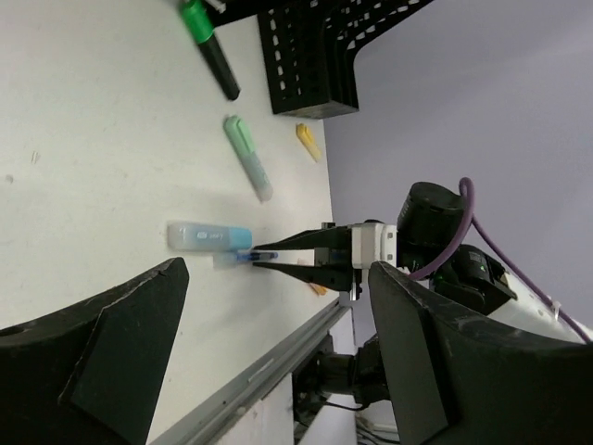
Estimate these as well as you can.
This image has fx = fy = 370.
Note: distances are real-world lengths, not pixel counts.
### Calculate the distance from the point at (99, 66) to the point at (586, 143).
84cm

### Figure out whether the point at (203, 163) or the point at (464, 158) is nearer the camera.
the point at (203, 163)

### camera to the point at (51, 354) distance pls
7cm

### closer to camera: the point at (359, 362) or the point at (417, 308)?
the point at (417, 308)

